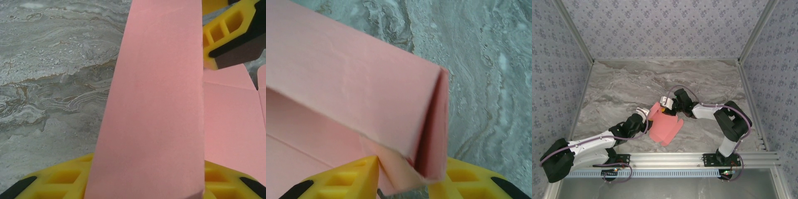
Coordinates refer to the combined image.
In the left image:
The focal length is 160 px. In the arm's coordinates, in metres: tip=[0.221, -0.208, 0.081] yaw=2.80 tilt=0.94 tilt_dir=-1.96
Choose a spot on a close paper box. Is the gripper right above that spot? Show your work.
Close paper box: pixel (158, 104)
Going straight down, the gripper lands at: (137, 160)
Error right in the picture ≈ 0.005 m
Error up in the picture ≈ 0.016 m
Picture right, in the arm's axes = (cos(yaw), sin(yaw)) = (cos(2.80), sin(2.80)) = (-0.942, 0.335)
Picture up, in the arm's axes = (-sin(yaw), cos(yaw)) = (-0.335, -0.942)
Move = error right × picture right + error up × picture up = 0.005 × (-0.942, 0.335) + 0.016 × (-0.335, -0.942) = (-0.010, -0.013) m
New position = tip + move = (0.221, -0.208) + (-0.010, -0.013) = (0.211, -0.221) m
Distance to move = √((-0.010)² + (-0.013)²) = 0.016 m
Lined up (within 0.02 m)? 0.016 < 0.02, so yes
